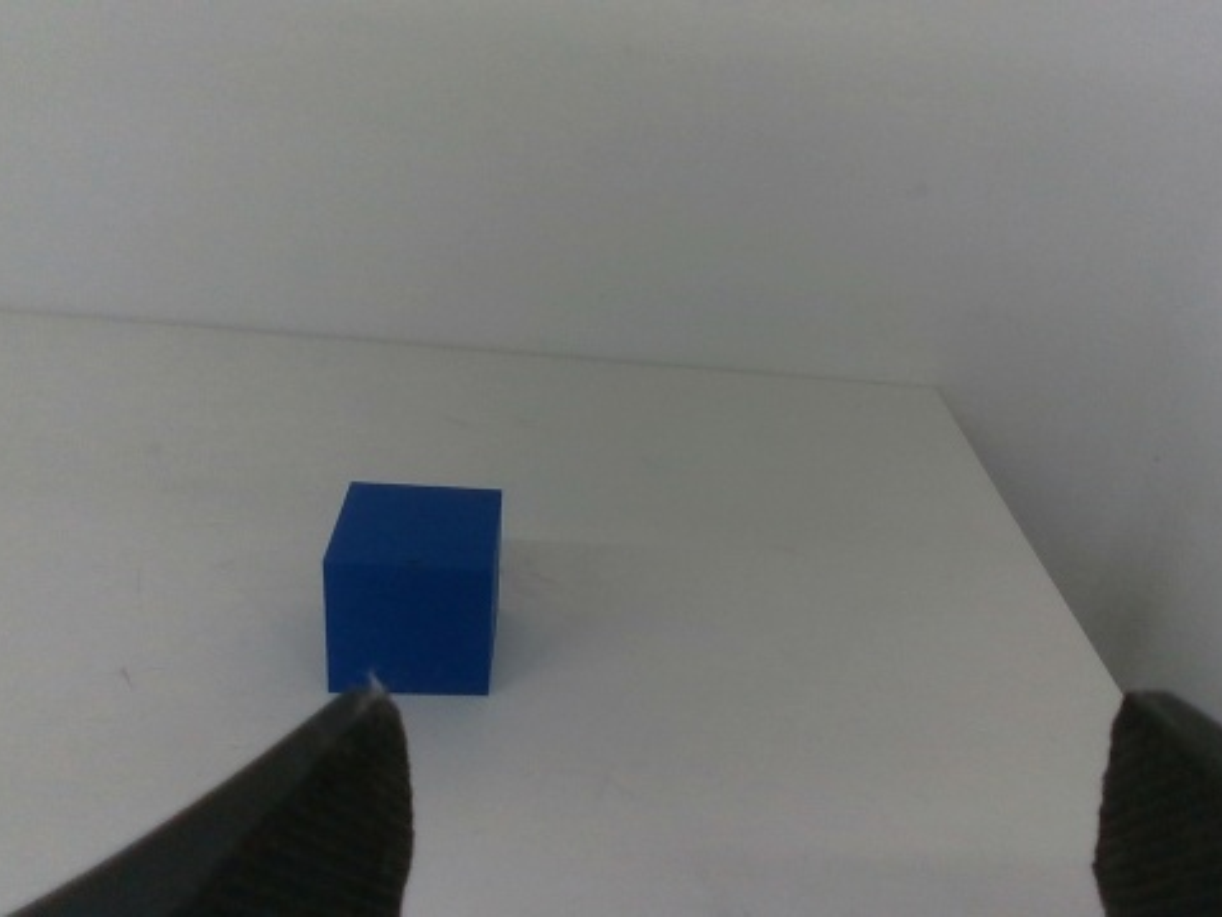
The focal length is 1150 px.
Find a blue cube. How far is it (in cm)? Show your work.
Position in the image: (411, 559)
Opposite edges: (405, 692), (415, 486)
Apparent size = sqrt((415 - 405)^2 + (692 - 486)^2) = 206 px
Physical size ≈ 7.1 cm
Distance from the camera = focal length * physical size / apparent size = 1150 * 7.1 / 206 = 39.6 cm
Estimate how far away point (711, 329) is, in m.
0.647
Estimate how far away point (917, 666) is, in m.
0.428
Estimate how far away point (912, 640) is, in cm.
44.4
